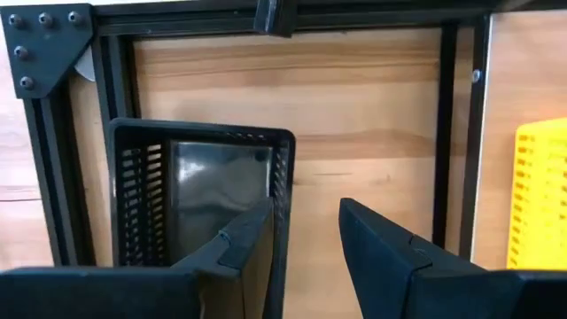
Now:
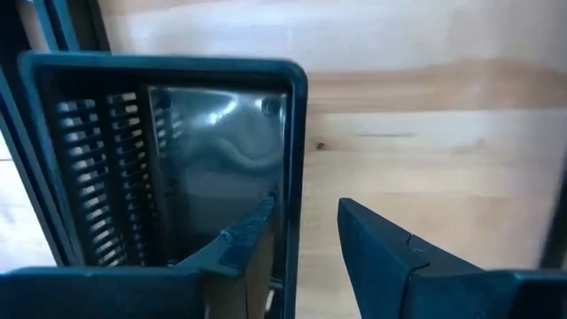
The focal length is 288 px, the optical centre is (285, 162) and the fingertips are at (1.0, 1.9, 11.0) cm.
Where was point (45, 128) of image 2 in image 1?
[114, 167]
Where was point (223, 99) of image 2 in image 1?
[229, 152]
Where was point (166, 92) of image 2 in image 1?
[185, 145]
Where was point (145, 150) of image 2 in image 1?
[163, 186]
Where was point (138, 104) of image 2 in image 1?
[162, 152]
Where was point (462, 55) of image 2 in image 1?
[372, 126]
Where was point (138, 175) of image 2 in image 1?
[154, 206]
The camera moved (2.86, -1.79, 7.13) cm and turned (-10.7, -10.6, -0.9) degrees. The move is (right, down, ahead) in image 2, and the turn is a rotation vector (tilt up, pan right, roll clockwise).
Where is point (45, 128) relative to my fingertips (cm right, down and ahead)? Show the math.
In image 1: (114, 167)
Lens distortion: small
With the camera's turn undone = (114, 167) rotated by (10.7, 10.6, 0.9) degrees = (178, 112)
Disparity in x = 178 - 45 = 133 px
Pixels from centre = 178 - 285 = -107 px
Depth = (focal length * move right - pixels from centre * move ahead) / disparity = (288 * 2.86 - (-107) * 7.13) / 133 = (823.68 - (-762.91)) / 133 = 1586.59 / 133 = 11.9 cm
Right of the camera = (x - centre x) * depth / focal length = (45 - 285) * 11.9 / 288 = -9.9 cm
Down from the camera = (y - centre y) * depth / focal length = (128 - 162) * 11.9 / 288 = -1.4 cm
Offset = (right, down, depth) - fingertips = (-9.9, -1.4, 11.9) - (1.0, 1.9, 11.0) = (-10.9, -3.3, 0.9) cm
Between the fingers? no
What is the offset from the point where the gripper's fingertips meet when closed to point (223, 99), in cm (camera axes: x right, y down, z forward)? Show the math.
In image 1: (229, 152)
Lens distortion: small
With the camera's turn undone = (229, 152) rotated by (10.7, 10.6, 0.9) degrees = (283, 97)
Disparity in x = 283 - 223 = 60 px
Pixels from centre = 283 - 285 = -2 px
Depth = (focal length * move right - pixels from centre * move ahead) / disparity = (288 * 2.86 - (-2) * 7.13) / 60 = (823.68 - (-14.26)) / 60 = 837.94 / 60 = 14.0 cm
Right of the camera = (x - centre x) * depth / focal length = (223 - 285) * 14.0 / 288 = -3.0 cm
Down from the camera = (y - centre y) * depth / focal length = (99 - 162) * 14.0 / 288 = -3.1 cm
Offset = (right, down, depth) - fingertips = (-3.0, -3.1, 14.0) - (1.0, 1.9, 11.0) = (-4.0, -5.0, 3.0) cm
Between the fingers? no
